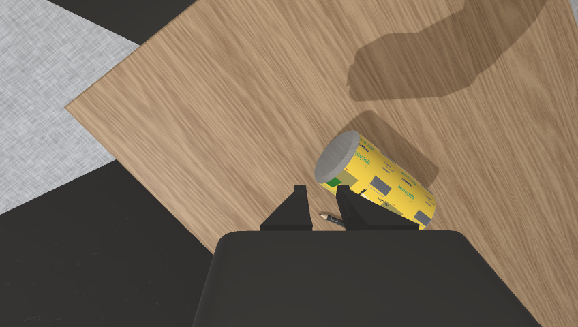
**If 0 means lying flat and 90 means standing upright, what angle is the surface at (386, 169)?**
36 deg

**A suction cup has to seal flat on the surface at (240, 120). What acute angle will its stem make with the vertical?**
0 deg

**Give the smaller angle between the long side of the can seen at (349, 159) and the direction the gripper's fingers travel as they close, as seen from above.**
37 deg

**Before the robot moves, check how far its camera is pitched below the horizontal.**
74 deg

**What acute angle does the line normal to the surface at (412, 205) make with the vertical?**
12 deg

